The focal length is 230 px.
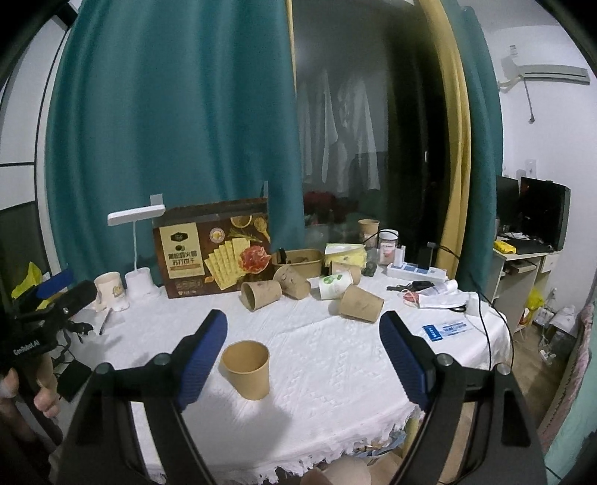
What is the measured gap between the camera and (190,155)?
1.973 feet

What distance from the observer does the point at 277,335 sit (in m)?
0.464

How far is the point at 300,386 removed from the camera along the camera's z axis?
332mm

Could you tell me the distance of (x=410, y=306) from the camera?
1.709 feet

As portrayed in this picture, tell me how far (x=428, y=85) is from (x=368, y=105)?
0.482 metres

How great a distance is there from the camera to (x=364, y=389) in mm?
314

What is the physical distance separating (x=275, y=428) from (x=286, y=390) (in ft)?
0.246

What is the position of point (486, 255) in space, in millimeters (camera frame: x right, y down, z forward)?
(885, 28, 839)

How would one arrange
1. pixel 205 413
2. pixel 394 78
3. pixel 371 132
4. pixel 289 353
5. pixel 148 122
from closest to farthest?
pixel 205 413
pixel 289 353
pixel 148 122
pixel 394 78
pixel 371 132

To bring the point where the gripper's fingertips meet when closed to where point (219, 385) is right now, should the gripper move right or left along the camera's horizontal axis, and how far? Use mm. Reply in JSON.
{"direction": "left", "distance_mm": 143}

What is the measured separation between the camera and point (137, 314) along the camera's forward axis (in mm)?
504

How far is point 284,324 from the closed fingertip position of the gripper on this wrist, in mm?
397

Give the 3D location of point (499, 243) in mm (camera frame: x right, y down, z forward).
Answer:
(1054, -37, 888)

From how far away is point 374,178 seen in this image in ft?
4.732

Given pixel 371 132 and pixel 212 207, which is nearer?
pixel 212 207

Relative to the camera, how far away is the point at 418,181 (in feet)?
3.635

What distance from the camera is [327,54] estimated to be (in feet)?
3.323

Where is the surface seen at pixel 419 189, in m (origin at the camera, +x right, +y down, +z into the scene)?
(0.643, -0.332, 1.108)

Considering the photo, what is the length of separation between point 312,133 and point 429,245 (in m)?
0.890

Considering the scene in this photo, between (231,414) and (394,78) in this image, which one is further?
(394,78)

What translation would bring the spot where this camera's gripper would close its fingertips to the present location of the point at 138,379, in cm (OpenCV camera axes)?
(-6.0, 1.0, -7.2)

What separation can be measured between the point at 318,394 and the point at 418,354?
12.01 inches

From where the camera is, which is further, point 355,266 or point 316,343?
point 355,266

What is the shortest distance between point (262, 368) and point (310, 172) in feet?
3.606

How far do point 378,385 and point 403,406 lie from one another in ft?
0.196

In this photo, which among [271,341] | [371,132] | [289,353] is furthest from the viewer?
[371,132]

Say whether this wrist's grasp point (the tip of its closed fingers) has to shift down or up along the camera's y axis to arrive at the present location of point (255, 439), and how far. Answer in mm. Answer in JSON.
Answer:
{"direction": "down", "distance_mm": 227}
